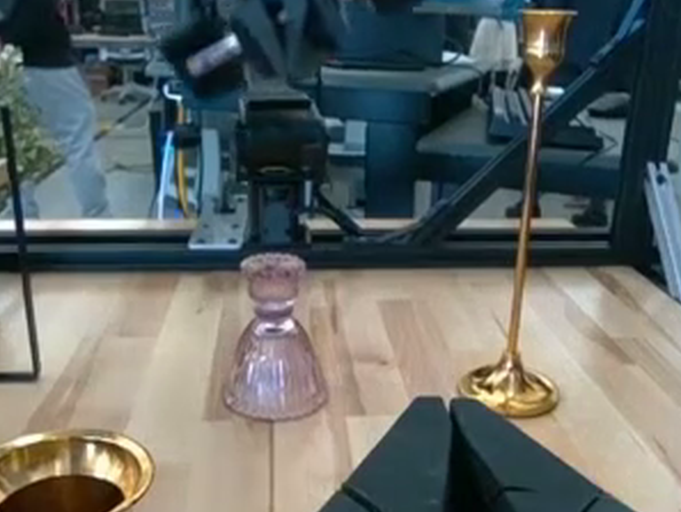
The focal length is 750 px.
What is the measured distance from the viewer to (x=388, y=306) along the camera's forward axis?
0.64 meters

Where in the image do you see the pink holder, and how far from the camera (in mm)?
(274,340), 463 mm

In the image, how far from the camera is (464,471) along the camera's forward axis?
0.09m

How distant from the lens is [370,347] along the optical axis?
0.56m

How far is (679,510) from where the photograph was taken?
1.214ft

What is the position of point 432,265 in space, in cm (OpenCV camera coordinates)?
(9.3, 1.0, 74.2)

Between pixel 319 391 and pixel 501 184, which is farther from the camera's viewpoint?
pixel 501 184

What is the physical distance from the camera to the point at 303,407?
18.36 inches

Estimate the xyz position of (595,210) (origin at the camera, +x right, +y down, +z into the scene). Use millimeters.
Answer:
(290, -52, 834)

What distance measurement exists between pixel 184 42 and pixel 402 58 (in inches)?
28.85

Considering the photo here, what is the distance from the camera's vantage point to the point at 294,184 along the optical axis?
0.70 meters

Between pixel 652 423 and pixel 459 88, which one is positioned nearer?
pixel 652 423

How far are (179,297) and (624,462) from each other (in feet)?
1.29

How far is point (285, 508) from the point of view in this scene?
37.2cm

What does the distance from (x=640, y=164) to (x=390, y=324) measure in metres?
0.33

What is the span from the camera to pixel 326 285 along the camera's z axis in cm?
68.2

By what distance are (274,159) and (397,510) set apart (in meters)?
0.62
